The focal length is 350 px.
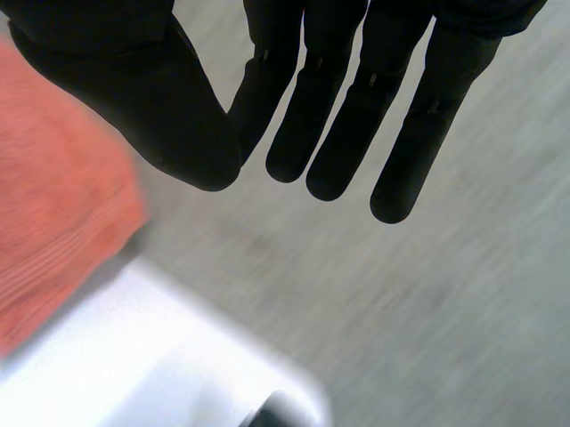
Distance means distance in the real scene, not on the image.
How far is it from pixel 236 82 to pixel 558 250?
0.63 metres

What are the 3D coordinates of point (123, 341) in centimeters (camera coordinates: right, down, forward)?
(-20.3, 16.8, 44.7)

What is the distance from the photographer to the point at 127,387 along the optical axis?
1.266 ft

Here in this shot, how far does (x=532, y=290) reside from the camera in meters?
0.62

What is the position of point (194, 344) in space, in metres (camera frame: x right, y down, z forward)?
(-0.133, 0.204, 0.532)

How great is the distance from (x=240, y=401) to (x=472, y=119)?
1.875 feet

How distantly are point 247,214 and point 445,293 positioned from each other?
0.38m

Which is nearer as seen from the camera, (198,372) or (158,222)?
(198,372)

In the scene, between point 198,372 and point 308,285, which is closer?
point 198,372

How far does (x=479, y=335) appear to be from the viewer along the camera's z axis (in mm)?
632

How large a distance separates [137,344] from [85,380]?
9.4 cm

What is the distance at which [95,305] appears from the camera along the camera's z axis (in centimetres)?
47.4

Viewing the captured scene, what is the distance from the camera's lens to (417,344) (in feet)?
2.09

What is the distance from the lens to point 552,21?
560 millimetres

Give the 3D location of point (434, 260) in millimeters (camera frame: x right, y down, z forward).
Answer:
(269, 88, 618)

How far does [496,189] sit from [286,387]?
494 millimetres

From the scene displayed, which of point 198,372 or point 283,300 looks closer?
point 198,372

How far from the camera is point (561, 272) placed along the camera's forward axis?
0.61 meters

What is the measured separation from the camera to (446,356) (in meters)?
0.64

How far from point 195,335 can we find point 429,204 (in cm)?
44.8

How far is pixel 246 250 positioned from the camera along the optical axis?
0.63m
